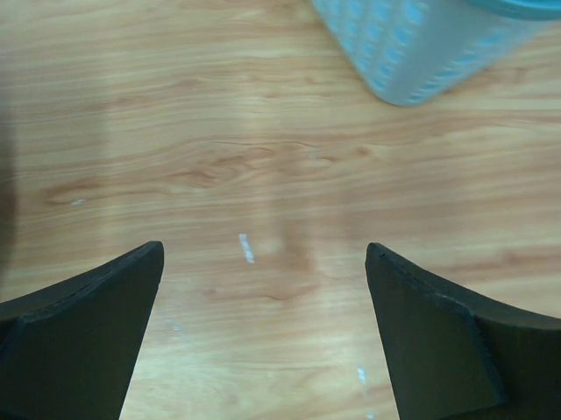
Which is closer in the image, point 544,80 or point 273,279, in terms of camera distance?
point 273,279

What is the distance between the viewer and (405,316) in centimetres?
10.6

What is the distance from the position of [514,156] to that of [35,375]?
1.202 ft

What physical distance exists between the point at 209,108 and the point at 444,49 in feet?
0.646

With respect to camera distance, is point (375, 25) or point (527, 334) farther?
point (375, 25)

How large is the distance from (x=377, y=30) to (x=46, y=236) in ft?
1.042

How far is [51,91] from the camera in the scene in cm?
31.6

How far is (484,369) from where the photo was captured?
6.6 centimetres

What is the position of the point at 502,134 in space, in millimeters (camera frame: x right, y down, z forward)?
(207, -68, 310)

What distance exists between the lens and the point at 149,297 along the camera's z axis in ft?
0.446

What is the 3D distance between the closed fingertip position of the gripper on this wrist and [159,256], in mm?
46

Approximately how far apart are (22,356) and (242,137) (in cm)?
25.9

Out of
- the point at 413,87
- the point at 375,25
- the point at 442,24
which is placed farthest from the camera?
the point at 413,87

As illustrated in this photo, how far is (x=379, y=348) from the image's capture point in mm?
285

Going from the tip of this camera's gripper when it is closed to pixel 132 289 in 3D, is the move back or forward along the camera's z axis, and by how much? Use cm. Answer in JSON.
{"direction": "back", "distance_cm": 2.9}

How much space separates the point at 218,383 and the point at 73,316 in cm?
22.9

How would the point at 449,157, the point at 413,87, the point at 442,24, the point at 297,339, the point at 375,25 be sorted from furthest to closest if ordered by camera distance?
the point at 449,157
the point at 297,339
the point at 413,87
the point at 375,25
the point at 442,24

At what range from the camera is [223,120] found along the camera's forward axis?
31.2 centimetres

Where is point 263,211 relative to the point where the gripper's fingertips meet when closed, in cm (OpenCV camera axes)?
(-0.6, -1.6, 15.1)

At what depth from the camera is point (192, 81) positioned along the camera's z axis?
0.317m

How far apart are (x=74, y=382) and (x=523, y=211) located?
0.348 m

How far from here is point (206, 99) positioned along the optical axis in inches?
12.38

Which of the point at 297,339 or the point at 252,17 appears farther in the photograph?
the point at 252,17

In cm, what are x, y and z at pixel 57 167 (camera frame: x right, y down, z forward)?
(-20.0, -3.6, 30.6)

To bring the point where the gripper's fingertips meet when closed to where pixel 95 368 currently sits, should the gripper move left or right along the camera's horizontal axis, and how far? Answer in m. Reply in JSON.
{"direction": "left", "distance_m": 0.045}

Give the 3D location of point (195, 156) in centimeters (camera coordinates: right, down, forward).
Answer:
(-7.4, -4.7, 30.7)

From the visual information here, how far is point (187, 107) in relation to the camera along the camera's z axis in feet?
1.028
